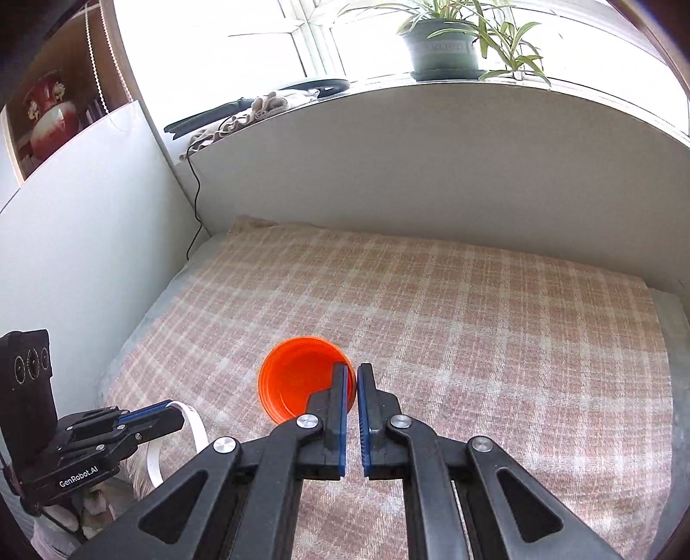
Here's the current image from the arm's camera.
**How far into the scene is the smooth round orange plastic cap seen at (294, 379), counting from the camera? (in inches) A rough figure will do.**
approx. 5 inches

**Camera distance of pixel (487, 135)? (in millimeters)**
approx. 189 millimeters

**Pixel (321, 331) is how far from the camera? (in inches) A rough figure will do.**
approx. 10 inches

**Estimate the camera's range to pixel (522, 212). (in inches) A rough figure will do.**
approx. 9 inches

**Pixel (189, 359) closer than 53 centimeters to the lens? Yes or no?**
yes

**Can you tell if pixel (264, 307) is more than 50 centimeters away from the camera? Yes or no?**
no

